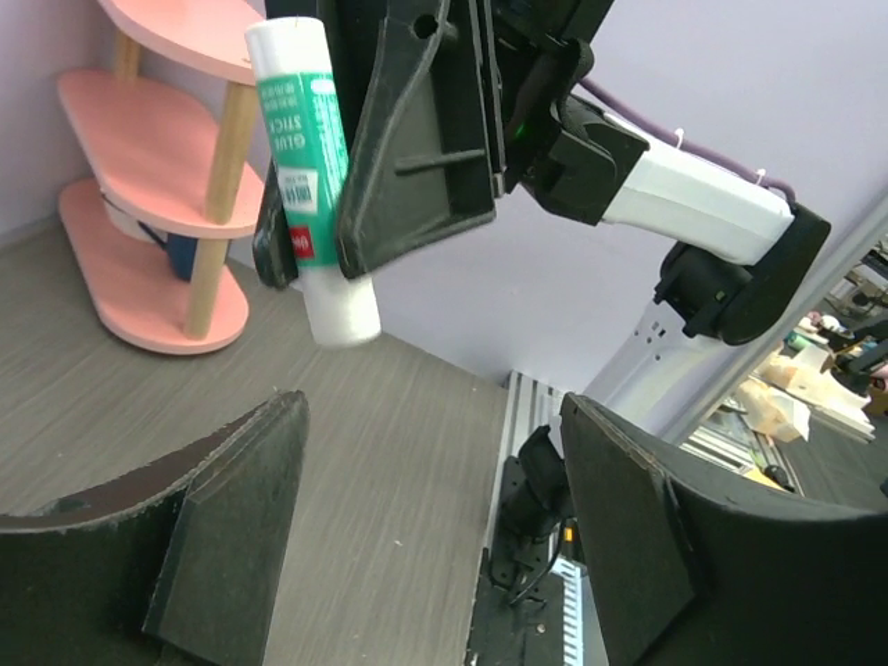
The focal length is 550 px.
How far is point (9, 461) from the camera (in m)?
0.493
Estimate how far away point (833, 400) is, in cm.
127.3
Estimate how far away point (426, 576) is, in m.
0.574
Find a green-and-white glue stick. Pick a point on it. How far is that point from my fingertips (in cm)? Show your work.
Where the fingertips would meet: pixel (432, 402), depth ≈ 14.9 cm
Green-and-white glue stick: pixel (287, 47), depth ≈ 12.7 cm
Forward = object depth - fingertip depth = 12.7 - 14.9 = -2.2 cm
Right of the fingertips ≈ -3.4 cm
Down from the fingertips ≈ -8.6 cm
Straight-line distance = √(forward² + right² + down²) = √((-2.2)² + (-3.4)² + (-8.6)²) = 9.5 cm
